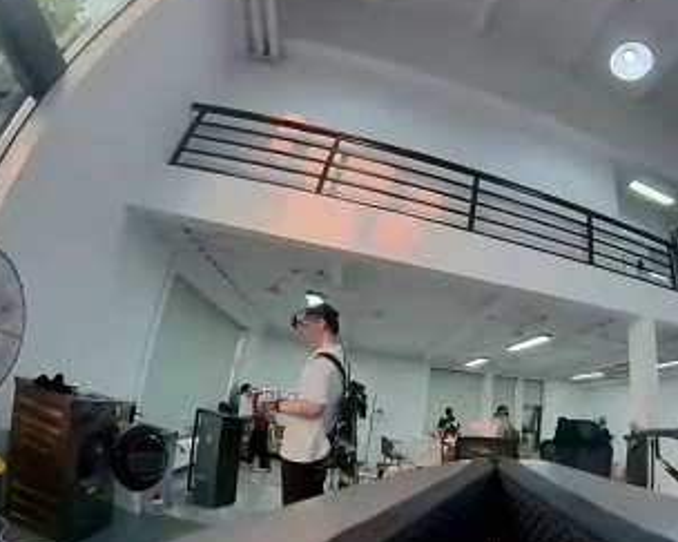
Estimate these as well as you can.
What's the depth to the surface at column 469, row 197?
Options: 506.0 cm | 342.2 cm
342.2 cm
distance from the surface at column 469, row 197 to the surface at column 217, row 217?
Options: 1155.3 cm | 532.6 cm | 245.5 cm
245.5 cm
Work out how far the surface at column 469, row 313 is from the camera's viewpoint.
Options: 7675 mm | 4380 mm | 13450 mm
4380 mm
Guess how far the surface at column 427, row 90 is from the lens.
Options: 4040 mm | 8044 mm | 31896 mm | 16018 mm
4040 mm
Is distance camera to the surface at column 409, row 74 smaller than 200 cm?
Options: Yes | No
No
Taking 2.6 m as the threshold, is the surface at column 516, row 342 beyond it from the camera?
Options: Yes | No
Yes
